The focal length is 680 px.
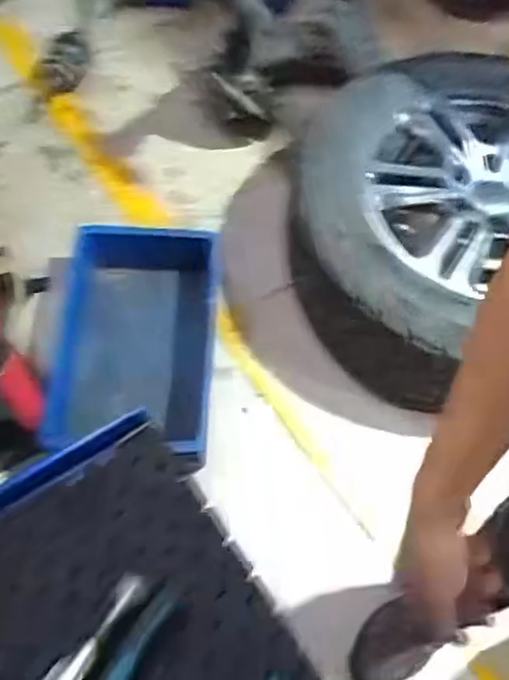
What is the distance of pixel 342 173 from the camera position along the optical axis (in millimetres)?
1181

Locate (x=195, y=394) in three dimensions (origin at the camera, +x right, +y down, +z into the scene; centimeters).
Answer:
(-10.6, 9.7, 122.0)

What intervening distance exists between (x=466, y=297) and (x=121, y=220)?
768 millimetres

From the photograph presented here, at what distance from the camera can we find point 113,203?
1474 millimetres

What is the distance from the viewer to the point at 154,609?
34.6 cm

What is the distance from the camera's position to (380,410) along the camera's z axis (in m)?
1.25

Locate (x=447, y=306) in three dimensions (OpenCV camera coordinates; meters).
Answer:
(0.308, -0.054, 1.074)

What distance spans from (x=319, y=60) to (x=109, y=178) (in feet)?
1.79

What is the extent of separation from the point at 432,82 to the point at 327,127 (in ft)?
0.77

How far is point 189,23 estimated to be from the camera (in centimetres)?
166.6

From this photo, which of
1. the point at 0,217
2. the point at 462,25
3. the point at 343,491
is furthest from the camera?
the point at 462,25

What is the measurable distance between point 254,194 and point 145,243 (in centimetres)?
26.2

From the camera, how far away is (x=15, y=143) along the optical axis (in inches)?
56.86

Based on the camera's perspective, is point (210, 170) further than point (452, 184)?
Yes

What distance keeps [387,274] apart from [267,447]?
38.3cm

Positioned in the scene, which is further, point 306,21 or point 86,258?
point 306,21

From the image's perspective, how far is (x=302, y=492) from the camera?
3.936 feet

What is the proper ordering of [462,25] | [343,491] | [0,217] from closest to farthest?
[343,491] → [0,217] → [462,25]

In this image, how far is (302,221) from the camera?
1.41 meters

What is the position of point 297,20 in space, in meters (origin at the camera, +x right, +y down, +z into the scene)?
(0.094, -0.693, 1.471)

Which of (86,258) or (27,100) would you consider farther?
(27,100)

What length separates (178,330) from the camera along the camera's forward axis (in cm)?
124.7

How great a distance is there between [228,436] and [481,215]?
0.60m
